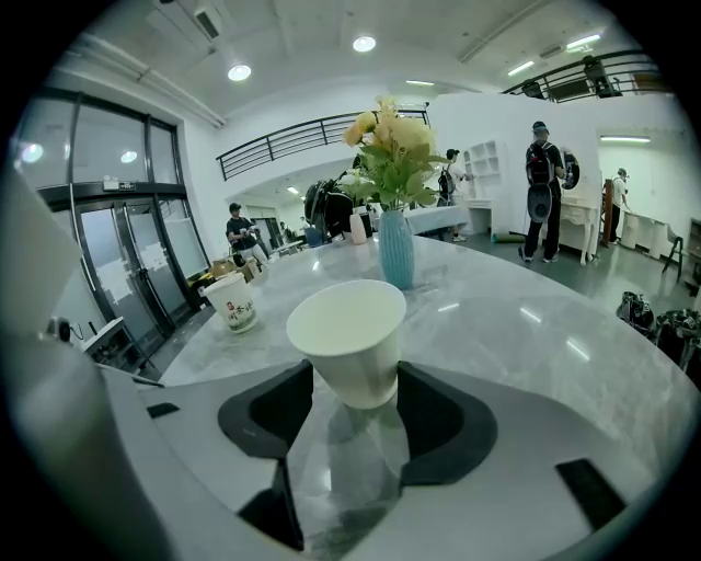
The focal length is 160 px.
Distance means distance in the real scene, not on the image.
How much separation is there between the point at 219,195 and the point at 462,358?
17.375ft

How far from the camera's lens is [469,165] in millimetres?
2713

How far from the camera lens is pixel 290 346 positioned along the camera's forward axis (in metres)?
0.20

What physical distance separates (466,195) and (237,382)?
13.960 feet

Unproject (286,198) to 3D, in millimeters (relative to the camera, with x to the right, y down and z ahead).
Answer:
(-2163, -2635, 4684)

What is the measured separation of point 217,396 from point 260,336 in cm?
10.6

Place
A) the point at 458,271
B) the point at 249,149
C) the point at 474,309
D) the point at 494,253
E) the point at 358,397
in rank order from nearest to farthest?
the point at 358,397 < the point at 474,309 < the point at 458,271 < the point at 494,253 < the point at 249,149

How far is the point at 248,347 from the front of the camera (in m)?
0.21

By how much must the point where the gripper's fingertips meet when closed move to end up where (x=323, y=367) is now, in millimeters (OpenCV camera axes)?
(-8, -12, -33)

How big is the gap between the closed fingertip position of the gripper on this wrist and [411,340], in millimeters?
89

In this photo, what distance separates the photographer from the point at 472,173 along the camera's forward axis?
270.6 cm

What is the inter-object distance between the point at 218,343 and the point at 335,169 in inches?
198.93

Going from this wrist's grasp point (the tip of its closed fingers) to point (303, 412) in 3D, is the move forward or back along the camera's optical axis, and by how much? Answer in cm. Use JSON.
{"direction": "back", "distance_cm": 3.2}

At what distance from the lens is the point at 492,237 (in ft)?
8.01

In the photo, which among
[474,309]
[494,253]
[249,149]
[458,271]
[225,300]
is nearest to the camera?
[474,309]

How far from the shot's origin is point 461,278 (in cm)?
24.9

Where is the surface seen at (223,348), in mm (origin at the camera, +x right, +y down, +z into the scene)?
(-210, 107, 213)

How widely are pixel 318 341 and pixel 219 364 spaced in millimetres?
224

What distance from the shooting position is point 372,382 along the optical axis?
83mm

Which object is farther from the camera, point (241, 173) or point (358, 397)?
point (241, 173)

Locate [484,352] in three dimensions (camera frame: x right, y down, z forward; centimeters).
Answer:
(12.0, 6.5, 12.3)

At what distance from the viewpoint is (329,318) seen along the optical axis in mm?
90

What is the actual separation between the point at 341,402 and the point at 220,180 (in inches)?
218.58

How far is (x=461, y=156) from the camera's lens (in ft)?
9.17

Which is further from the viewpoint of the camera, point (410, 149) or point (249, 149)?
point (249, 149)

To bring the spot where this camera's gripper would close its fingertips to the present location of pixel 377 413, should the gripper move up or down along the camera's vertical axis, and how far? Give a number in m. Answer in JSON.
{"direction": "down", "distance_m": 0.045}
